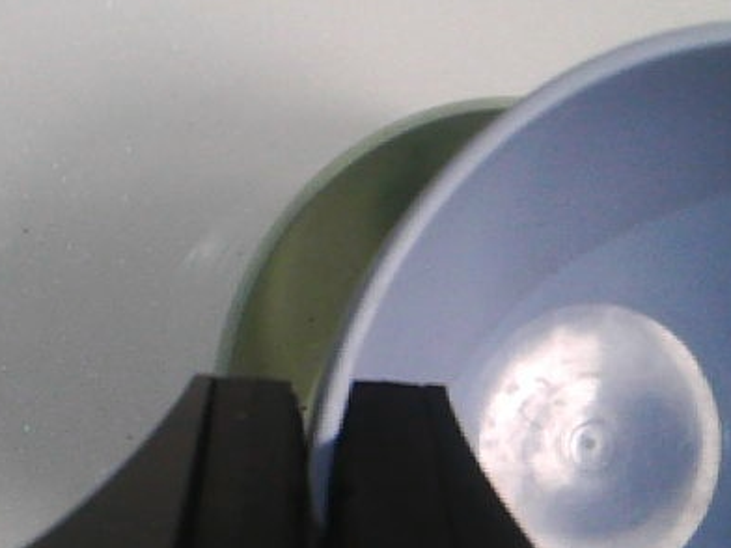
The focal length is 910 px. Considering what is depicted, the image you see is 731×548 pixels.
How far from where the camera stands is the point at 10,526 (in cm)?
21.9

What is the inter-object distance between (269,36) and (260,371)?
10.3 cm

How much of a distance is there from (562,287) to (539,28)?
0.119 metres

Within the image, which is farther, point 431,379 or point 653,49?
point 431,379

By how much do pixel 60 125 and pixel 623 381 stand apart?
0.145 metres

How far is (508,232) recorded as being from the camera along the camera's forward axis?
0.483 feet

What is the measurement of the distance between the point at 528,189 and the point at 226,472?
6.9 centimetres

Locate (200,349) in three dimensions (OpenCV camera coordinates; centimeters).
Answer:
(-4.2, 1.9, 23.2)

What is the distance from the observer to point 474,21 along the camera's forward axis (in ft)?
0.838

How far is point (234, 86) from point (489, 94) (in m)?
0.072

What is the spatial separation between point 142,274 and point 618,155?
129 mm

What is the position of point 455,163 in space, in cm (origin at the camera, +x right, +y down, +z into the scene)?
(1.2, -1.4, 11.8)

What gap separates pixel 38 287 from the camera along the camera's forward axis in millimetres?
222

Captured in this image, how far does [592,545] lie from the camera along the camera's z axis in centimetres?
17.4

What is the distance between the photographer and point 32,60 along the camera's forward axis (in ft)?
0.728

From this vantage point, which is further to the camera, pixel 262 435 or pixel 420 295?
pixel 420 295

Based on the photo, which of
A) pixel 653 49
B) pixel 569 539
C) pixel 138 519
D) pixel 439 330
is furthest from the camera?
pixel 569 539

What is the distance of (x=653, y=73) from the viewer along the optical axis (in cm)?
12.7

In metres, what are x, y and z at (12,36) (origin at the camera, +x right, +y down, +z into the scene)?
(-0.087, -0.059, 0.221)

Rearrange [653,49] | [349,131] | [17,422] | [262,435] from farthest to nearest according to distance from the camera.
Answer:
[349,131] > [17,422] > [653,49] > [262,435]

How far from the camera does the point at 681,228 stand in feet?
0.534

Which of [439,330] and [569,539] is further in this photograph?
[569,539]

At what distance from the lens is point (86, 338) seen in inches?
8.84
